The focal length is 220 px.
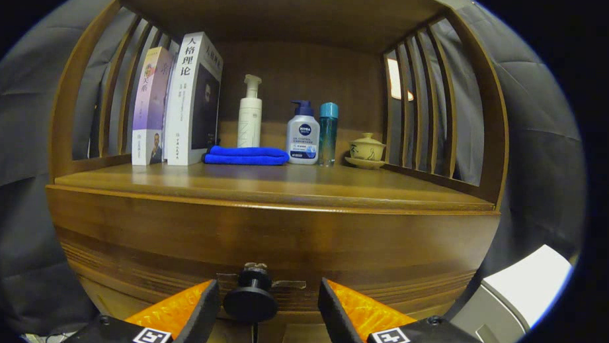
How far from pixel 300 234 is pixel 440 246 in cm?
14.6

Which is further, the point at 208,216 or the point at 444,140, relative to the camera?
the point at 444,140

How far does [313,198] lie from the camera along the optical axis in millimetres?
164

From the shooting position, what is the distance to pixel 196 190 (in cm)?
15.7

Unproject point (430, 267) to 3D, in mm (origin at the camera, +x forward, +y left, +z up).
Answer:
(178, -138, -106)

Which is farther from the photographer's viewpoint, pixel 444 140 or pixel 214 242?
pixel 444 140

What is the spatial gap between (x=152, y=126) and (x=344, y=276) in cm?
34.5

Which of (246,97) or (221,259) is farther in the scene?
(246,97)

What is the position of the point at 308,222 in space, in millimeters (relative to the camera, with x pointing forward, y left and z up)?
(157, -4, -43)

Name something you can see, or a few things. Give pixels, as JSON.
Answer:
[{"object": "drawer knob", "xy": [251, 297]}]

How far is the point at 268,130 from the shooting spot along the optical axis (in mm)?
490

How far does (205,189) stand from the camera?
15.9 cm

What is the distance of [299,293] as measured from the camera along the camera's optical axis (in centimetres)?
16.3

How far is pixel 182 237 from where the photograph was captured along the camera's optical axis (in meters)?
0.148

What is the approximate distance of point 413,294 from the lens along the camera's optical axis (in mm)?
180

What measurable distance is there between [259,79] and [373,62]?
0.328 metres

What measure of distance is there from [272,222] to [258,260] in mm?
40

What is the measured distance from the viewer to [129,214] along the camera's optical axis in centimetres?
14.0
